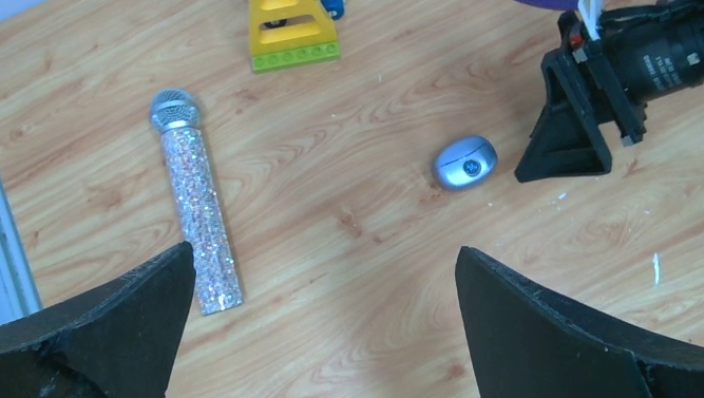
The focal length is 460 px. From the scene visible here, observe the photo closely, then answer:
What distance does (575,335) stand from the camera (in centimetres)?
8.2

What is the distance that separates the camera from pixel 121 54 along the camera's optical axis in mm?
514

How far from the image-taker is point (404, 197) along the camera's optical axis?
0.464 m

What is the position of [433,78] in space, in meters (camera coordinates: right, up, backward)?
(0.086, 0.128, -0.491)

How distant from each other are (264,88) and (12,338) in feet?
1.483

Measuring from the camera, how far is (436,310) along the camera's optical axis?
17.23 inches

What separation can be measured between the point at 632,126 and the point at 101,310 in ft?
1.200

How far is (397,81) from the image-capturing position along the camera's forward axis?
0.492 meters

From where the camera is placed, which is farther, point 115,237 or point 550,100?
point 115,237

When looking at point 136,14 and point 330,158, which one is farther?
point 136,14

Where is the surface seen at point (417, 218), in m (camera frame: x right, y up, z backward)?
(0.064, -0.019, -0.458)

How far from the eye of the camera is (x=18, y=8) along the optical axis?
531 mm

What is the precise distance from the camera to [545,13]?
19.78 inches

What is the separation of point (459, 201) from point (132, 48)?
16.01 inches

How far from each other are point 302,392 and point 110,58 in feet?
1.397

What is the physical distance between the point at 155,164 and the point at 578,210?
43.6cm

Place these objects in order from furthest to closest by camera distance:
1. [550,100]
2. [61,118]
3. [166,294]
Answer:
[61,118] → [550,100] → [166,294]

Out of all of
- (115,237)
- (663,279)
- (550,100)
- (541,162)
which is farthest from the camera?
(115,237)

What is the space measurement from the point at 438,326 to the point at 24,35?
22.82 inches

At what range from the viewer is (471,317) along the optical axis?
0.441ft

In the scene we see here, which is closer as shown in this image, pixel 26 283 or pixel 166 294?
pixel 166 294

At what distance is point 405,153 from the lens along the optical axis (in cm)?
47.4

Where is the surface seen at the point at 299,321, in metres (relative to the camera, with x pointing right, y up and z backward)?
(-0.052, -0.119, -0.441)
